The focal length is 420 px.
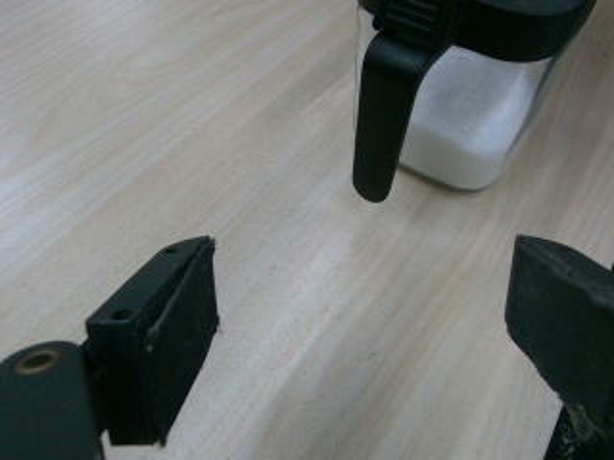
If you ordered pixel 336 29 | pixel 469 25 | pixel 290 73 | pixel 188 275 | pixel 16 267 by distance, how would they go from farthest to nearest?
pixel 336 29 → pixel 290 73 → pixel 16 267 → pixel 469 25 → pixel 188 275

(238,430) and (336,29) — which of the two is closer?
(238,430)

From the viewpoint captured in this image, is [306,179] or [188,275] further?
[306,179]

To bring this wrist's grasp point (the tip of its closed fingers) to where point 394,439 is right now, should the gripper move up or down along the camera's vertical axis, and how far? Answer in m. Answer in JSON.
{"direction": "down", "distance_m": 0.058}

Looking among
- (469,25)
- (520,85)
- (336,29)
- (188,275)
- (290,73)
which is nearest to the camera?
(188,275)

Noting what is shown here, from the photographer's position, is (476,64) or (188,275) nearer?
(188,275)

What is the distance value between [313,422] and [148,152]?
144mm

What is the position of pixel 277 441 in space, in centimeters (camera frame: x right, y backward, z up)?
(-0.9, -13.1, -6.6)

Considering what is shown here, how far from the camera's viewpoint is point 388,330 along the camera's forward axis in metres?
0.15

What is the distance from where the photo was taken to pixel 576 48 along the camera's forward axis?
23.8 centimetres

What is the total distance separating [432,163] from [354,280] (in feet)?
0.20

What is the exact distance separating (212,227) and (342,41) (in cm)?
14.7

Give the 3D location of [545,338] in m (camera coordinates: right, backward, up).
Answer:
(0.049, -0.082, -0.022)

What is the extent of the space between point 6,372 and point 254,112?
175mm

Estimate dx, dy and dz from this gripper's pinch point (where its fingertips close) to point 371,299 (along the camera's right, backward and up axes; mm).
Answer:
(8, -43, -19)

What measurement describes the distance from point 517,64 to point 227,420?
150 mm

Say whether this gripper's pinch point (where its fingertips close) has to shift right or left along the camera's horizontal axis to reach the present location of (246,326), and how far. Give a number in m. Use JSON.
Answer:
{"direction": "left", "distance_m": 0.038}

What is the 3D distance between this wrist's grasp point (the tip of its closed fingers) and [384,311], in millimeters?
48

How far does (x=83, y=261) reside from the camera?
6.72 inches

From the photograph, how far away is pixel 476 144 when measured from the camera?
0.16 meters

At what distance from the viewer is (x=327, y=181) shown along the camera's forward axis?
189mm

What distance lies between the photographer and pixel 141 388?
0.07m

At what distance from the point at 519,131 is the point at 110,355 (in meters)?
0.16

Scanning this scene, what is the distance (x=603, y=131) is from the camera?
199 mm

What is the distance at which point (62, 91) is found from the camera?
0.23 metres

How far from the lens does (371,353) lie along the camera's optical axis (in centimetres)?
14.4

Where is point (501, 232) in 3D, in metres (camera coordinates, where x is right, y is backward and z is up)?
(0.081, -0.169, -0.001)
